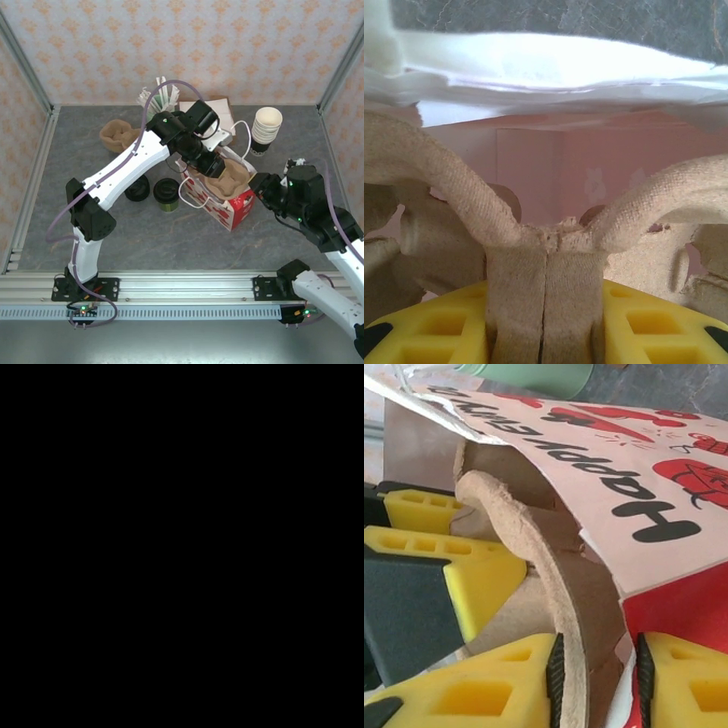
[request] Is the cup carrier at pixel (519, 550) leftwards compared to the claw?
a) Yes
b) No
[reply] a) Yes
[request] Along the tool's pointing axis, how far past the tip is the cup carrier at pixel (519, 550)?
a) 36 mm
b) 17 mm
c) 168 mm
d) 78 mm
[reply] a) 36 mm
